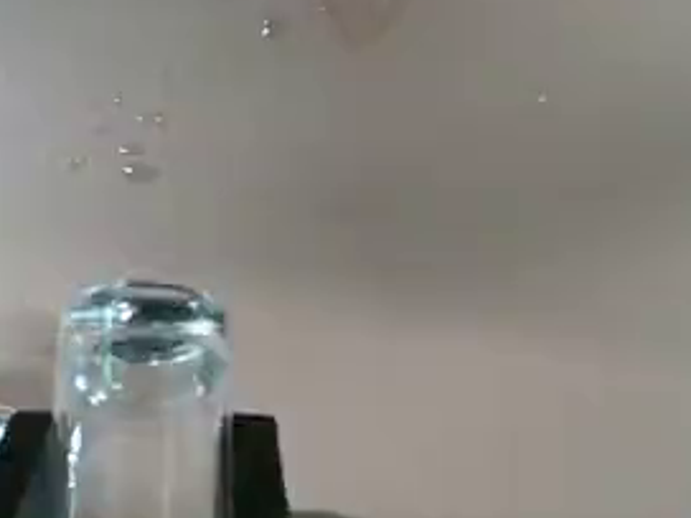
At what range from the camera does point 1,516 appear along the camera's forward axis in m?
0.12

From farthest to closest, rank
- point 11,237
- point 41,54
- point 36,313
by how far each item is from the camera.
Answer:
point 36,313
point 11,237
point 41,54

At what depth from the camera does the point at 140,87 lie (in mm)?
314

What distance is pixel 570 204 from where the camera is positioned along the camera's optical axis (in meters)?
0.38

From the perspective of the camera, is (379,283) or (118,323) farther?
(379,283)

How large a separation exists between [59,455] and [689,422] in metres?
0.39

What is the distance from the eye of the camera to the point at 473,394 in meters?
0.45

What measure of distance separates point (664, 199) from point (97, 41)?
0.21 meters

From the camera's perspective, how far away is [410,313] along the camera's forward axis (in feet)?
1.34

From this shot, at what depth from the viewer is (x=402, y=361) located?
0.43 metres

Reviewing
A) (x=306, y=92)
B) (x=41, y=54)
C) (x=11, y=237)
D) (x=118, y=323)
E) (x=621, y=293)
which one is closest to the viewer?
(x=118, y=323)

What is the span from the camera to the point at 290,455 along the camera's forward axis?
46.9 centimetres

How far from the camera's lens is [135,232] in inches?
14.11

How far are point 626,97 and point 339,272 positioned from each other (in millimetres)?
121

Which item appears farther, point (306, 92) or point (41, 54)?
point (306, 92)

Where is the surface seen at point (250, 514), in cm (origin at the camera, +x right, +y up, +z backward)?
(-1.2, -3.2, -12.6)

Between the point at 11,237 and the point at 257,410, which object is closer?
the point at 11,237

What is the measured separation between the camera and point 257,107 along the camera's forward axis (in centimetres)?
32.7

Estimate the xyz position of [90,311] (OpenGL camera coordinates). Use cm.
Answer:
(-4.0, -0.8, -15.2)

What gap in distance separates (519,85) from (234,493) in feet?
0.77

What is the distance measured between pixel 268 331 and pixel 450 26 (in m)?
0.15

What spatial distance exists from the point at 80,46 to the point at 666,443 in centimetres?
33.8

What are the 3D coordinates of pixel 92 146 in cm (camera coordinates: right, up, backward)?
(-8.6, 3.8, -32.8)
